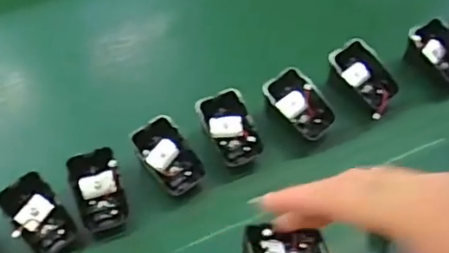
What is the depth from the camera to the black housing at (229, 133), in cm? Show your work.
Edges: (214, 94), (247, 165)
True size across the line of sight ≈ 7.2 cm
Apparent size = √((247 - 214)² + (165 - 94)²) = 78 px
Focal length ≈ 570 px
Distance = focal length × true size / apparent size = 570 × 7.2 / 78 = 52.6 cm
